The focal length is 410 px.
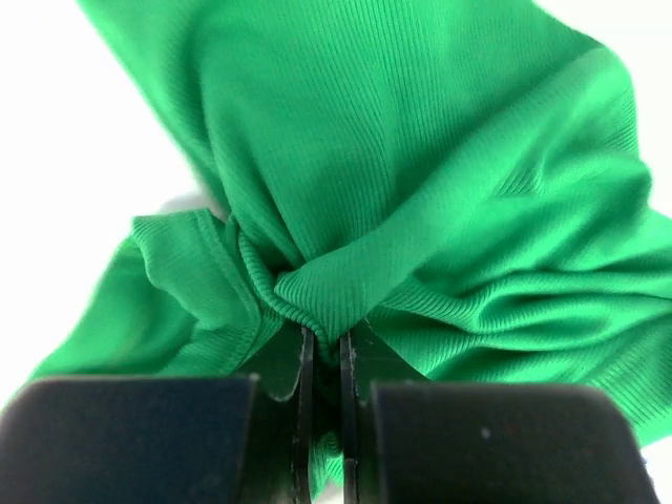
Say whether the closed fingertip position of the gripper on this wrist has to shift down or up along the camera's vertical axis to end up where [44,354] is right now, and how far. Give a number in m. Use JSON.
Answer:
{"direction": "down", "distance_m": 0.026}

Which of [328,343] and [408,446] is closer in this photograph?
[408,446]

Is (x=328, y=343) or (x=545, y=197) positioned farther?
(x=545, y=197)

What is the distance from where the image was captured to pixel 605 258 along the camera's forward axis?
13.6 cm

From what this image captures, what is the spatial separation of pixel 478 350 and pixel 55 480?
13.5cm

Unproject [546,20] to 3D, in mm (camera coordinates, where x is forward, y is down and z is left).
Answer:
(128, -75, -66)

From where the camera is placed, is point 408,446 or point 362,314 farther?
point 362,314

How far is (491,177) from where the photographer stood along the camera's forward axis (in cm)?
12.2

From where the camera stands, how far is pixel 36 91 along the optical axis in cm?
15.0

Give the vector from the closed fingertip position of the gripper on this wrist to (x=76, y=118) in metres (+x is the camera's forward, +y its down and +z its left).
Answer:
(0.003, -0.071, 0.097)

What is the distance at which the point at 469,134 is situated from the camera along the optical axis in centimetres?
12.8

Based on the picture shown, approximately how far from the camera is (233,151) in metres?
0.127

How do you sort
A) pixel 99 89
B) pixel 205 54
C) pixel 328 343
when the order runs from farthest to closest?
pixel 99 89 > pixel 205 54 > pixel 328 343

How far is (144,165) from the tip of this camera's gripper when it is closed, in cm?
9.2

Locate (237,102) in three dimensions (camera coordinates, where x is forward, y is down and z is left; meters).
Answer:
(0.126, -0.047, 0.031)

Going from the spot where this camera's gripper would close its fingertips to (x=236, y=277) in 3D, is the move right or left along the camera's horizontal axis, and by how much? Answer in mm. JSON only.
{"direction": "left", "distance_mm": 32}

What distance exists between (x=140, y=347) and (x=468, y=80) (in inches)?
5.76

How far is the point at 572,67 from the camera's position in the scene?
0.124 m

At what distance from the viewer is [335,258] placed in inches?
4.54

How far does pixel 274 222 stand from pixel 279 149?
0.073ft

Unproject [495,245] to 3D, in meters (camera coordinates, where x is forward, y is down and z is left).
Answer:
(0.133, -0.004, -0.051)

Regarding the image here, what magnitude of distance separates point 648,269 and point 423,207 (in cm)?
8.7

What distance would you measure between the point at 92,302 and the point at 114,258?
1.8cm

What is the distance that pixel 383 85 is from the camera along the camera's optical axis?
0.127 m

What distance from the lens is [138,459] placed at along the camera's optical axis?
0.031 meters

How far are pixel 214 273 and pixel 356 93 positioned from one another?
7.5 cm

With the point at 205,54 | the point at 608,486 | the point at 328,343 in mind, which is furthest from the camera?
the point at 205,54
